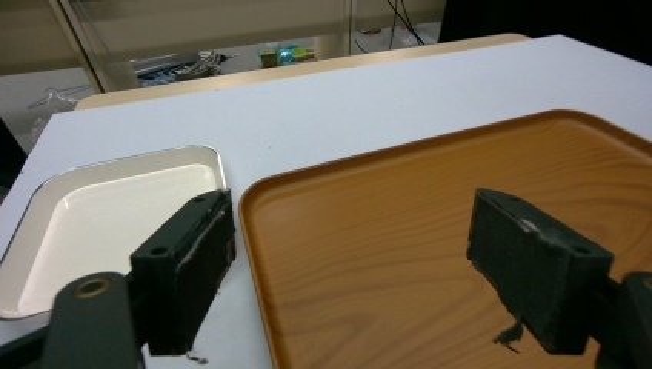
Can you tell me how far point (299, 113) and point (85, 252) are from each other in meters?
0.253

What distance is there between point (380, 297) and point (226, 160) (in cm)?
20.2

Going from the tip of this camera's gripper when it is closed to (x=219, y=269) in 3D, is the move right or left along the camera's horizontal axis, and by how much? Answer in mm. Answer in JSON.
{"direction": "left", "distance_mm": 39}

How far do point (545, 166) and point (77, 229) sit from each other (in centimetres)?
40.7

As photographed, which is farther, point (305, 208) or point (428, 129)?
point (428, 129)

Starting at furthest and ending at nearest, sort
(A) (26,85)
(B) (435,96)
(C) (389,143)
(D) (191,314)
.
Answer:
(A) (26,85) → (B) (435,96) → (C) (389,143) → (D) (191,314)

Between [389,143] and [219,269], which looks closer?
[219,269]

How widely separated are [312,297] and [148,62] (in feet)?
8.161

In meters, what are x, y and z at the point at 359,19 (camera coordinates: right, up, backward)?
(0.162, 0.822, -1.649)

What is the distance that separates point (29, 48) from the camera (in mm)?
1353

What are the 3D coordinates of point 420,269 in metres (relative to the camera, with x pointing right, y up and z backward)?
(0.064, -0.057, -0.226)

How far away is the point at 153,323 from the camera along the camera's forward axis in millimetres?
70

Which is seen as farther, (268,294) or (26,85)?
(26,85)

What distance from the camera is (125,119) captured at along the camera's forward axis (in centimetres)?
40.1

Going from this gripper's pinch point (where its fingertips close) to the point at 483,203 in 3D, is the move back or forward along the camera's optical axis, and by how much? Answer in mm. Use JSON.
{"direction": "back", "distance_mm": 35}

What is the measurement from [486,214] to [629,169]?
0.327 m

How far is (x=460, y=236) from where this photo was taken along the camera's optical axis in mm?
247

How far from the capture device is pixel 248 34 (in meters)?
1.580

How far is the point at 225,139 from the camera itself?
0.361 m

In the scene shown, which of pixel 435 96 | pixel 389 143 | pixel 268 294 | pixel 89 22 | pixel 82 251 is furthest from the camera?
pixel 89 22

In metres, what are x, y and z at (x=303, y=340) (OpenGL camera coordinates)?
(-0.013, -0.089, -0.191)

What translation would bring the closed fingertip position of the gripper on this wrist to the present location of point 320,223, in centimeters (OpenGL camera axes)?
(-1.4, -2.3, -14.5)

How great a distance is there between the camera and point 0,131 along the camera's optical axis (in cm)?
108.6

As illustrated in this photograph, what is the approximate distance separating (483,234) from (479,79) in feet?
1.487

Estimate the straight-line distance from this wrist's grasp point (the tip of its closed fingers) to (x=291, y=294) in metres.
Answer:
0.122

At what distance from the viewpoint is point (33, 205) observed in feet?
0.875

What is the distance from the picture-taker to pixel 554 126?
35.8 cm
